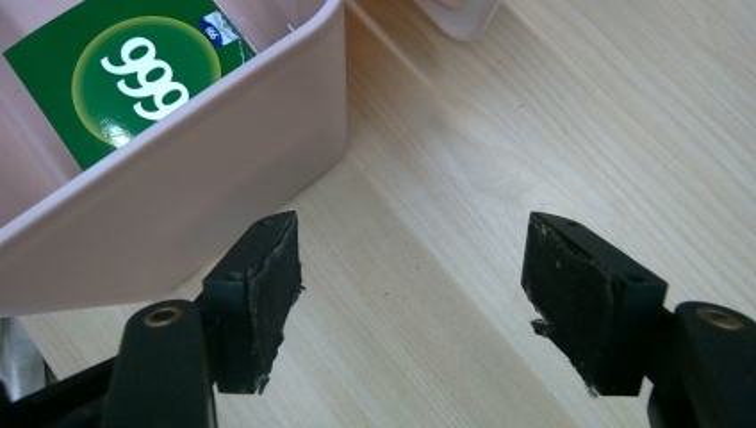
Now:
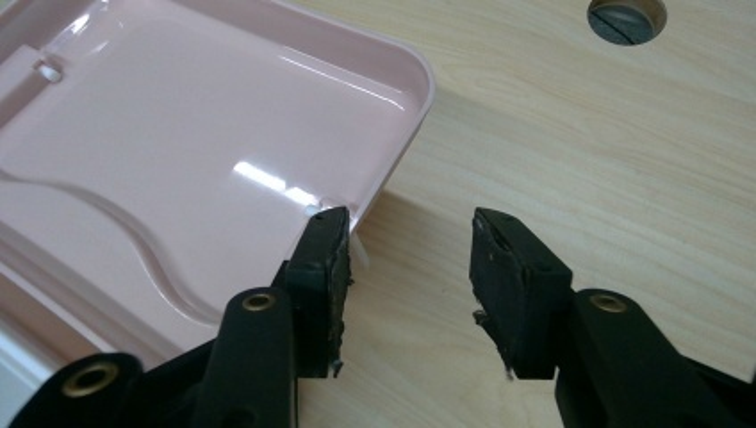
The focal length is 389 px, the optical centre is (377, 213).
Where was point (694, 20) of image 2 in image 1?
out of view
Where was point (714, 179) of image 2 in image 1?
out of view
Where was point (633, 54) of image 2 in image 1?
out of view
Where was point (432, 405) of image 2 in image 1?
[472, 197]
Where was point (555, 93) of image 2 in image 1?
out of view
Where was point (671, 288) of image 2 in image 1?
[720, 185]
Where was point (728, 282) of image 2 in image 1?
out of view
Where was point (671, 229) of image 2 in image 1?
[742, 139]
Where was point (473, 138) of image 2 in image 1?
out of view
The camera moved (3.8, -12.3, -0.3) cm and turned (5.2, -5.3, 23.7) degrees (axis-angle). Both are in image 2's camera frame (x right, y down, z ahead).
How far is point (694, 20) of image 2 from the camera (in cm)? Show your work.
In image 1: out of view, so can't triangulate
Depth by eye ≈ 25.5 cm
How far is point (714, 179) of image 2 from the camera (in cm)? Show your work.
In image 1: out of view, so can't triangulate
Depth by eye ≈ 22.8 cm
